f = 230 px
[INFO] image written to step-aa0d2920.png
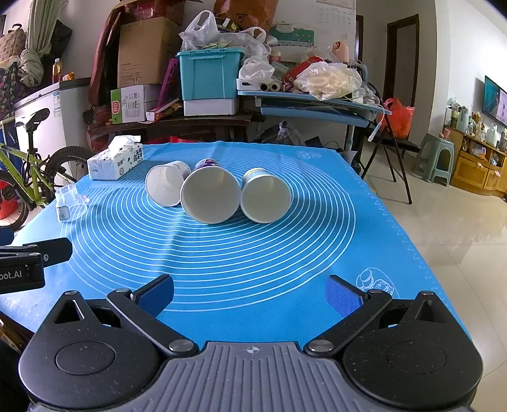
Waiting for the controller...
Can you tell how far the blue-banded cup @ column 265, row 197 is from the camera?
31.1 cm.
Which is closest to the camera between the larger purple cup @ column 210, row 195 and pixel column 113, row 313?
Pixel column 113, row 313.
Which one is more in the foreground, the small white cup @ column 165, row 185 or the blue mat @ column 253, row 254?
The blue mat.
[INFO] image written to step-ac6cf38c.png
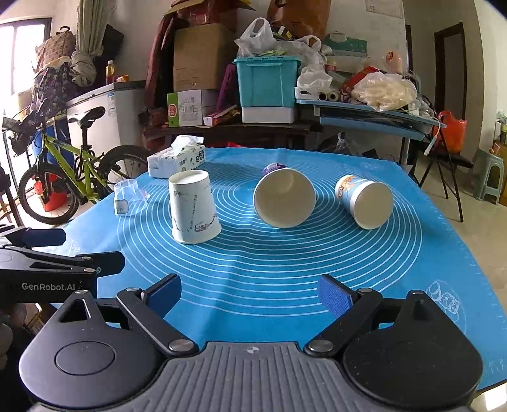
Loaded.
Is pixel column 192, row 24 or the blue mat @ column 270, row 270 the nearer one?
The blue mat @ column 270, row 270.
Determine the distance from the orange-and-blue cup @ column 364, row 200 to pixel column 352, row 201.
1.7 cm.
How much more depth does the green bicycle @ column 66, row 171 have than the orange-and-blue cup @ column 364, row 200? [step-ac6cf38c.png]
62.1 cm.
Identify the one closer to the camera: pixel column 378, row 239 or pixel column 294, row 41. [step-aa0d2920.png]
Pixel column 378, row 239.
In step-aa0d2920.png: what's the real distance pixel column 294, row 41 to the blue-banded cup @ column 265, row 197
142.2 cm.
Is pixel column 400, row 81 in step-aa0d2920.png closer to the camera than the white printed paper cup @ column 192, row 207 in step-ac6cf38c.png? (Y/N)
N.
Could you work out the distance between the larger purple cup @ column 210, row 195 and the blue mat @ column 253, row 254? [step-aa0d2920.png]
9.5 cm.
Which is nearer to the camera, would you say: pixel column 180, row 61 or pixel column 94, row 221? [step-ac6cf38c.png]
Pixel column 94, row 221.
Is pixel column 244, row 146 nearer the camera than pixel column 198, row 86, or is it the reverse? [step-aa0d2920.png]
Pixel column 244, row 146.
